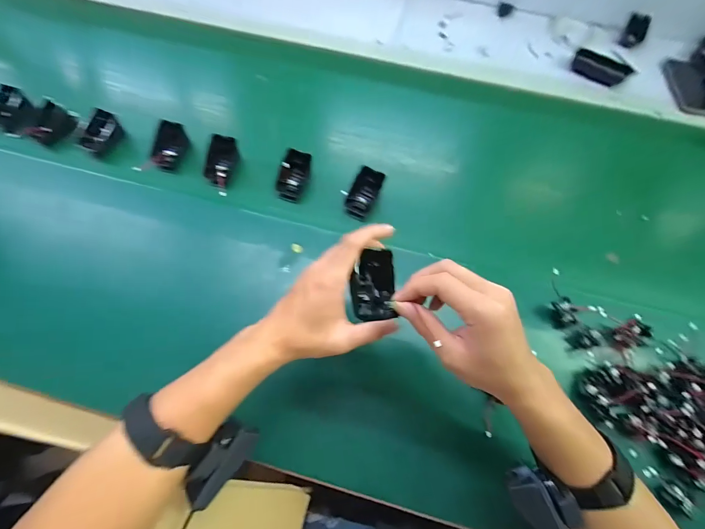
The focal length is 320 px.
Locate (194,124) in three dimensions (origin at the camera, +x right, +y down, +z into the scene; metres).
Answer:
(-0.765, -0.676, 1.557)

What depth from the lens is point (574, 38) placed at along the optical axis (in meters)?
0.727

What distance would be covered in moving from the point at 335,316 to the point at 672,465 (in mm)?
411

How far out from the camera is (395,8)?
0.727 meters

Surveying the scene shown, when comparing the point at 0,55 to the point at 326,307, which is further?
the point at 0,55

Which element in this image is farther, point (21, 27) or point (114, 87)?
point (114, 87)

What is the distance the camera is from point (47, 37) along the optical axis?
3.746 ft

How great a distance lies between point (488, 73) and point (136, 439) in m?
0.825

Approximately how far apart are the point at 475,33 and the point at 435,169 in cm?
40.3

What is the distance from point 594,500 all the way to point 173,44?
1.782m

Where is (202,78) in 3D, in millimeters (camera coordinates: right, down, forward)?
(-673, -834, 1446)

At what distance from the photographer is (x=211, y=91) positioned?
1488 millimetres

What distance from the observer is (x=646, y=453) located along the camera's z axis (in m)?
0.349

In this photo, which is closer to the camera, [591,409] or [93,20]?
[591,409]

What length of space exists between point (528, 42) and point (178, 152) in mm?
779

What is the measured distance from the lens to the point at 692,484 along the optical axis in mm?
344

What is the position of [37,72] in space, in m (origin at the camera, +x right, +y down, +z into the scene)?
(-1.150, -0.700, 1.174)

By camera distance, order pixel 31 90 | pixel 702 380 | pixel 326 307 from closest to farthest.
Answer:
pixel 326 307 → pixel 702 380 → pixel 31 90

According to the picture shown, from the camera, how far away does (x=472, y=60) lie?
27.02 inches

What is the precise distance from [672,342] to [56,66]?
190.4 cm

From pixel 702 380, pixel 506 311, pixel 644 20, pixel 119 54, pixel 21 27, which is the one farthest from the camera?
pixel 119 54

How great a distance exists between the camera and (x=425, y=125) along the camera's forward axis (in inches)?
36.66

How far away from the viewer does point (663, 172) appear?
3.107 feet
